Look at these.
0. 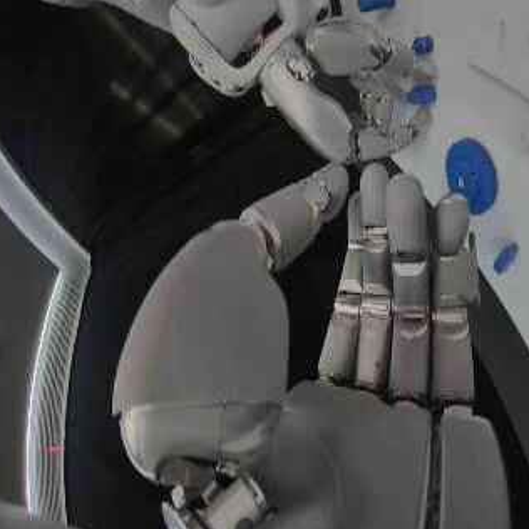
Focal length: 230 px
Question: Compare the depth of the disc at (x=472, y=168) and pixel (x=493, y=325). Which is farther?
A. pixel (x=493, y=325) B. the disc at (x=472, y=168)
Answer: A

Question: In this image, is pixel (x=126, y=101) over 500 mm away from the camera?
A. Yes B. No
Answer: A

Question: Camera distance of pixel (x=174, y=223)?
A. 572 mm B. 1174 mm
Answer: B

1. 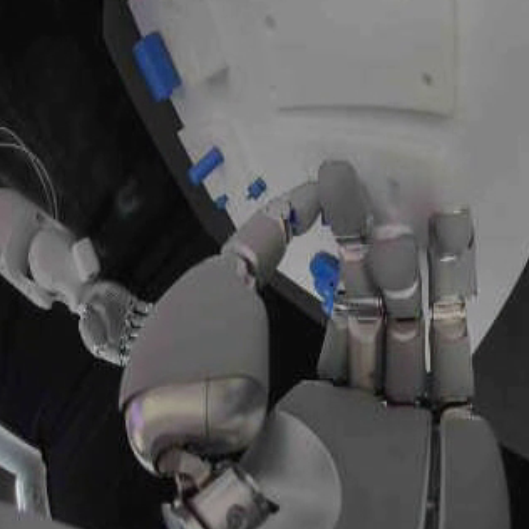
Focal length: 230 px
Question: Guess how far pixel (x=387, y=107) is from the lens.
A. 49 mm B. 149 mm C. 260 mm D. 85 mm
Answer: D

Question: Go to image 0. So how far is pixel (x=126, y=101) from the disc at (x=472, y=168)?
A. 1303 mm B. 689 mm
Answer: A

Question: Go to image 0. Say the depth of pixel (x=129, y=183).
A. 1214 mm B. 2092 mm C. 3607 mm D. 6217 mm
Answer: A

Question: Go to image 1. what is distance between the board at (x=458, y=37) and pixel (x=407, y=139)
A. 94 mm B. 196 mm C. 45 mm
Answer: C

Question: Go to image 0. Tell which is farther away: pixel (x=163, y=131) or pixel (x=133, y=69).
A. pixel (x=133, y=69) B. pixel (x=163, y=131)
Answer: B

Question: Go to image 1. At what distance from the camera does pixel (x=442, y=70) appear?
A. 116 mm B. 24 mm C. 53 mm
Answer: C

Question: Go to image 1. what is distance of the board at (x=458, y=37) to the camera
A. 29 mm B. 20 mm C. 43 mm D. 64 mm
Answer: C

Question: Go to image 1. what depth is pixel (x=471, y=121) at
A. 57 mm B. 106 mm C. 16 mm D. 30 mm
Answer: A

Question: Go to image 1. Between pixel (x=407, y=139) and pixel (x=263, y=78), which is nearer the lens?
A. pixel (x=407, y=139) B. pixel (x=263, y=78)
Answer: A

